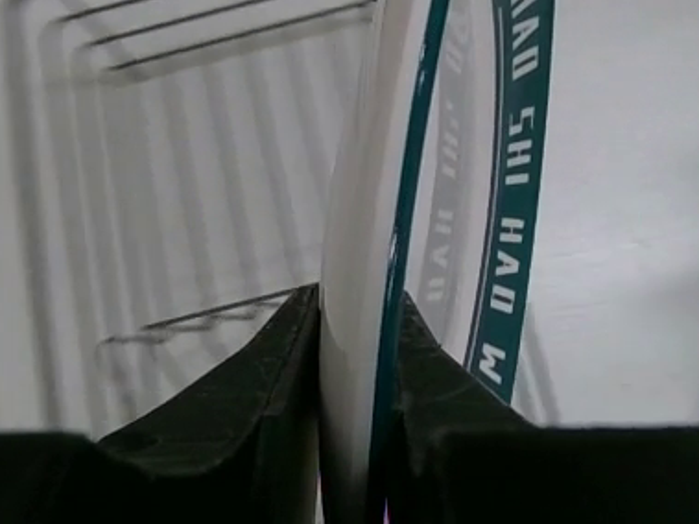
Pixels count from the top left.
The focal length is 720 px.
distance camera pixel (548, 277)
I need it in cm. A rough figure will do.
Somewhere near 47 cm.
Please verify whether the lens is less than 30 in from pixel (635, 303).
yes
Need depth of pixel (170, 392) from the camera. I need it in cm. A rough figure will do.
About 49 cm from the camera.
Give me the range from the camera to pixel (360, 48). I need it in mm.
I'd say 519 mm.
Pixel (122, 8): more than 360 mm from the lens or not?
yes
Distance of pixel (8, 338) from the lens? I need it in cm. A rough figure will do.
The depth is 51 cm.
